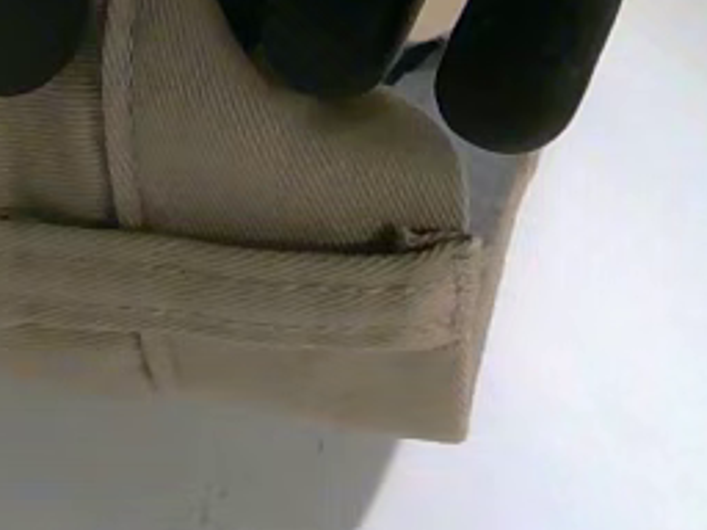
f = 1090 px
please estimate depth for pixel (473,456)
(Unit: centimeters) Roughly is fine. 23 cm, roughly.
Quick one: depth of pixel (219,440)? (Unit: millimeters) The depth is 192 mm.
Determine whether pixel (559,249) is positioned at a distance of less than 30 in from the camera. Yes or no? yes
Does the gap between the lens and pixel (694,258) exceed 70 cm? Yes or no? no
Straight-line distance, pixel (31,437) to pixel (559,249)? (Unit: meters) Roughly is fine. Around 0.18 m.
